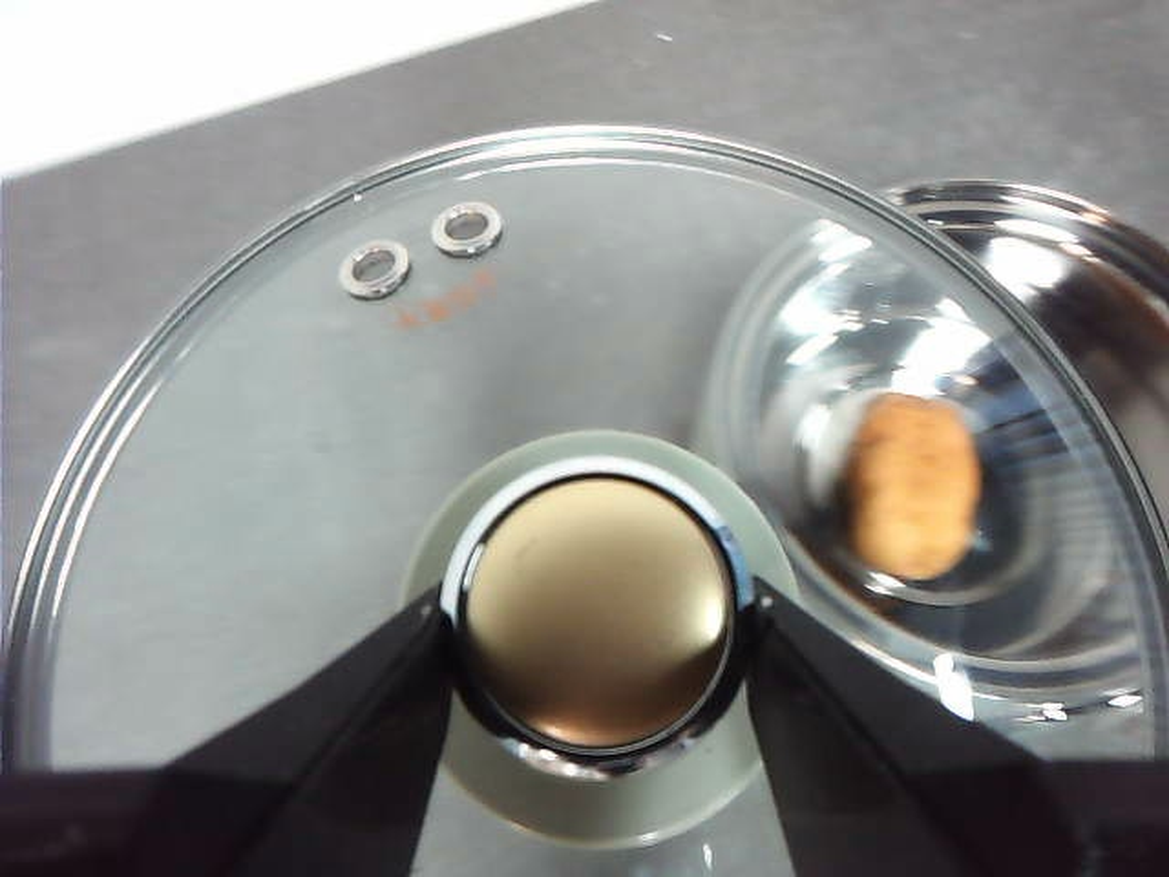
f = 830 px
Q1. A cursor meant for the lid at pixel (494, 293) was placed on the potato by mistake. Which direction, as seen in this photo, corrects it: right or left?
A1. left

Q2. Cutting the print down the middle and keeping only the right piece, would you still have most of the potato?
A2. yes

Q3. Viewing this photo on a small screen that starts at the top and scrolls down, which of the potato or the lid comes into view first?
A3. the lid

